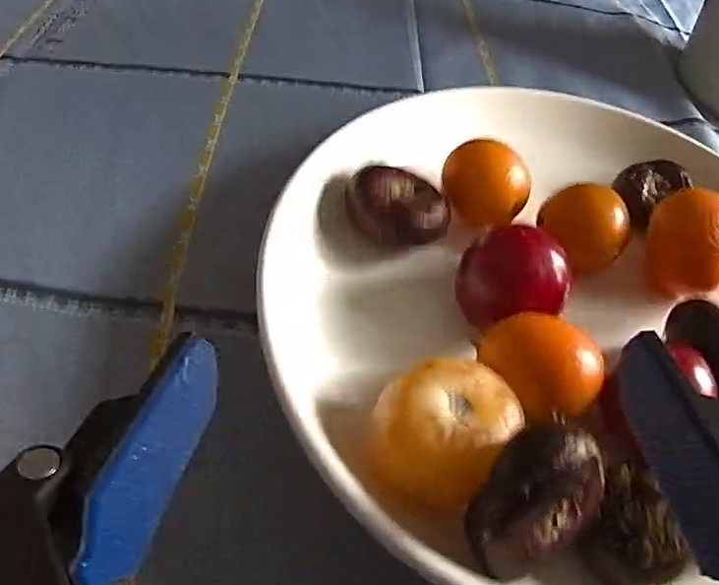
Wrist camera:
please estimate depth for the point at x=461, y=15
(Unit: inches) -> The depth is 16 inches.
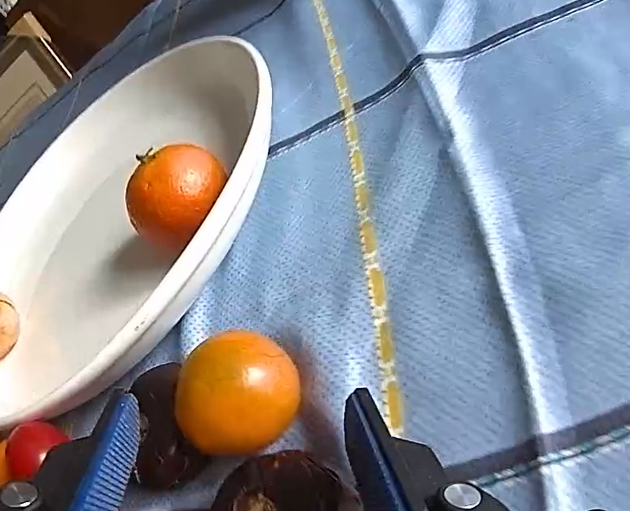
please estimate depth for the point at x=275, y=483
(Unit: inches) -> The depth is 5 inches.
